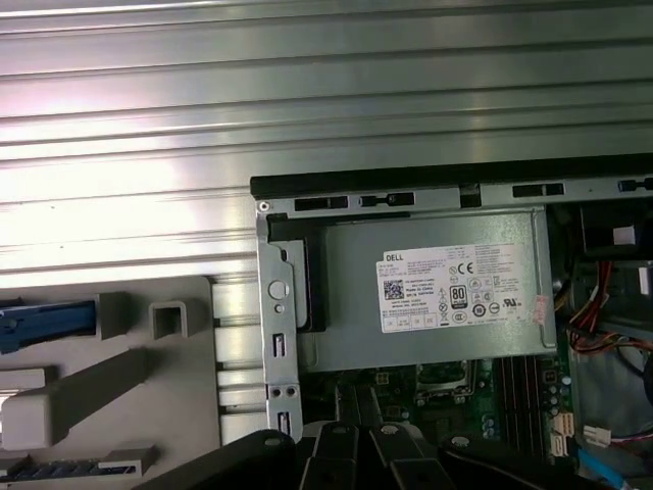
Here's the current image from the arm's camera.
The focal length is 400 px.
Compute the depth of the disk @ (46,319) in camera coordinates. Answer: 26.9 centimetres
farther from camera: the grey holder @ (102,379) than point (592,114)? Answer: no
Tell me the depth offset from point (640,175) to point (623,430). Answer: 15.7 centimetres
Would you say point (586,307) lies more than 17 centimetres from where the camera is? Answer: yes
